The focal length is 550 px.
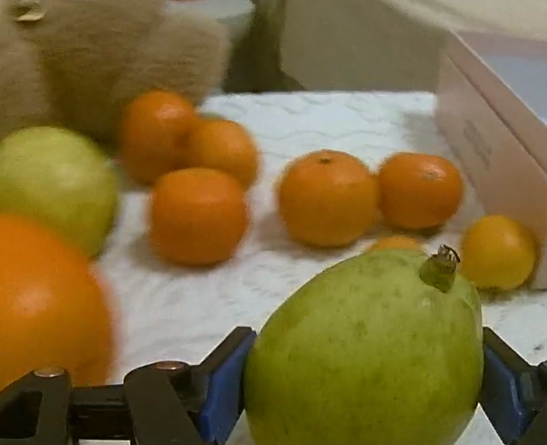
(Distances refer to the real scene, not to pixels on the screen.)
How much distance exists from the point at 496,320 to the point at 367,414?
0.14 meters

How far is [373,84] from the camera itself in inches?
37.34

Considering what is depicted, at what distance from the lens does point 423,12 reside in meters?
0.79

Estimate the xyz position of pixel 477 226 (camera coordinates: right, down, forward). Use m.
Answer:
(0.089, 0.002, 0.229)

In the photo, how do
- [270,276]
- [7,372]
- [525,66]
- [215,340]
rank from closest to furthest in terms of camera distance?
1. [7,372]
2. [215,340]
3. [270,276]
4. [525,66]

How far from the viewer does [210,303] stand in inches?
8.82

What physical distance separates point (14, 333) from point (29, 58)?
0.18 metres

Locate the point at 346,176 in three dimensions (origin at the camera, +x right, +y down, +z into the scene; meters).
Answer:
(0.032, -0.020, 0.243)

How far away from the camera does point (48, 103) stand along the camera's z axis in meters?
0.28

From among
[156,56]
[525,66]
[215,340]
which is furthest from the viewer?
[525,66]

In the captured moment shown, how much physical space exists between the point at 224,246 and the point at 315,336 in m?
0.13

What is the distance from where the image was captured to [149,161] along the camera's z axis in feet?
0.94

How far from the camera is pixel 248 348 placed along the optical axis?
126 mm

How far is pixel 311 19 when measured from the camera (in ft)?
3.97

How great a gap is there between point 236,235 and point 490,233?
4.30 inches

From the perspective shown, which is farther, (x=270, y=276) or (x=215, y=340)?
(x=270, y=276)

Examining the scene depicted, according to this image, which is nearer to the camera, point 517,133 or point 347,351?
point 347,351

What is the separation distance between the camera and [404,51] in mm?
823

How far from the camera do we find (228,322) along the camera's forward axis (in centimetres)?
21.5

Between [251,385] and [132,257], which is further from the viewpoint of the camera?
[132,257]

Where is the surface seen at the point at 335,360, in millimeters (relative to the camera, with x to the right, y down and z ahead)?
(12, 27, 106)

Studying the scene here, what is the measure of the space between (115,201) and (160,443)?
176 millimetres

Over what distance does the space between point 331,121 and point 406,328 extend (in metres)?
0.29
